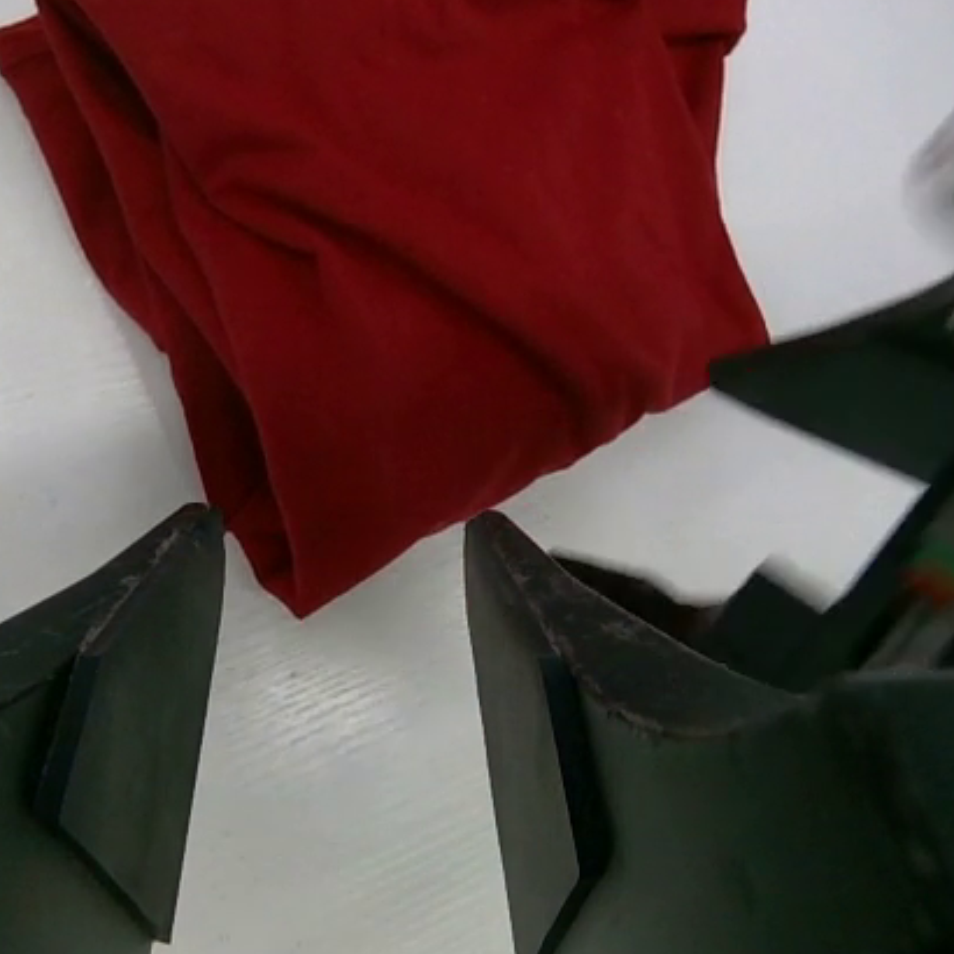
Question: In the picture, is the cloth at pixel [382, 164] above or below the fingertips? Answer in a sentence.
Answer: In the picture, the cloth at pixel [382, 164] is above the fingertips.

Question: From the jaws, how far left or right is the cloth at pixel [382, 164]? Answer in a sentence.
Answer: The side offset from the fingertips to the cloth at pixel [382, 164] works out to 0.7cm right.

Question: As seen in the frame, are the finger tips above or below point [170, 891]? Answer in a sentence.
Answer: The finger tips appear above point [170, 891] in the frame.

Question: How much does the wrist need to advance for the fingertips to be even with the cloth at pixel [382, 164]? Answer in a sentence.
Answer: Projected onto the approach axis, the distance from the fingertips to the cloth at pixel [382, 164] comes to 12.6cm.

